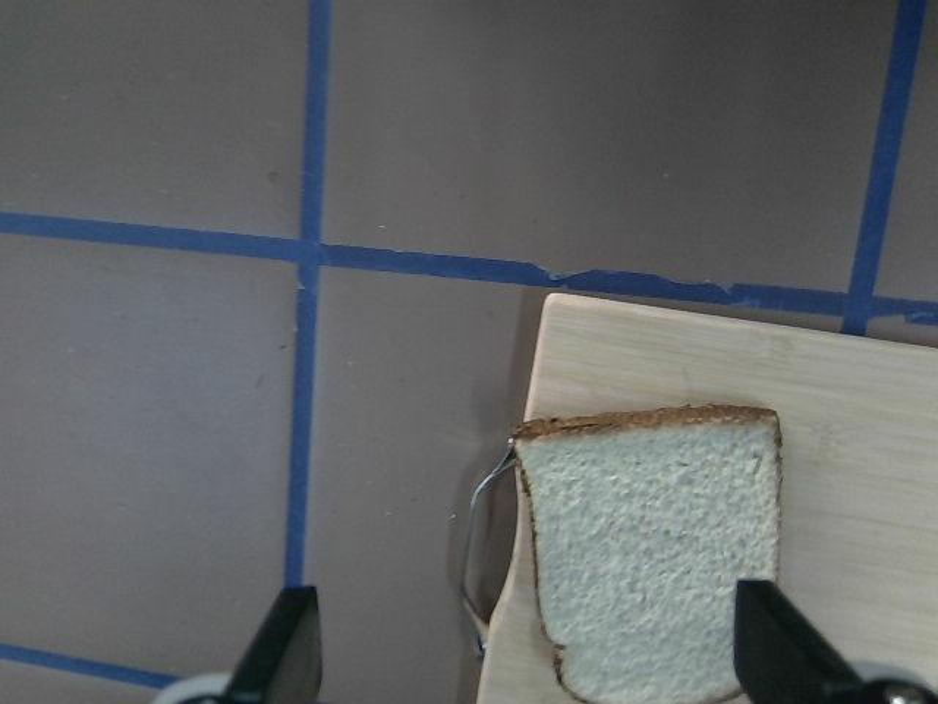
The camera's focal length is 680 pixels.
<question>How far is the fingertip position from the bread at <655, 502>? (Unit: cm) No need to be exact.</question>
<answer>14 centimetres</answer>
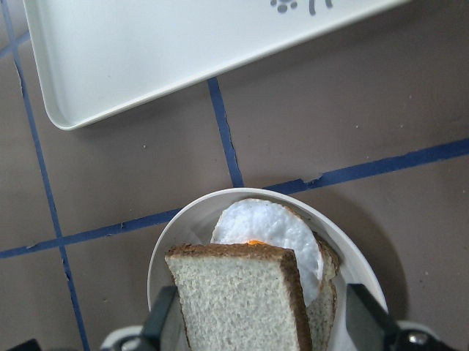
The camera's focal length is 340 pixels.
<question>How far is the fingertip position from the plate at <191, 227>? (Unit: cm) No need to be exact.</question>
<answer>14 centimetres</answer>
